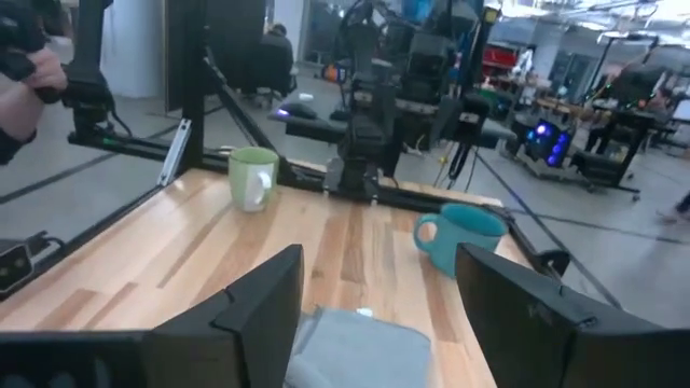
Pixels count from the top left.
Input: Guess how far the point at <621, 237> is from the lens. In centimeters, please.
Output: roughly 314.1 centimeters
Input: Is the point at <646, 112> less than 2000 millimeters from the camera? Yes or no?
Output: no
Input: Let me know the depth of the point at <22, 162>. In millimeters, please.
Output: roughly 2360 millimeters
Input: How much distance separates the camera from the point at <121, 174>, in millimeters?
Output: roughly 2465 millimeters
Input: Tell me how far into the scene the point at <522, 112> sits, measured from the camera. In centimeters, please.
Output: roughly 502.1 centimeters
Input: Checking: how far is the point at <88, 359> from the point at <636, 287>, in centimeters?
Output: roughly 318.9 centimeters
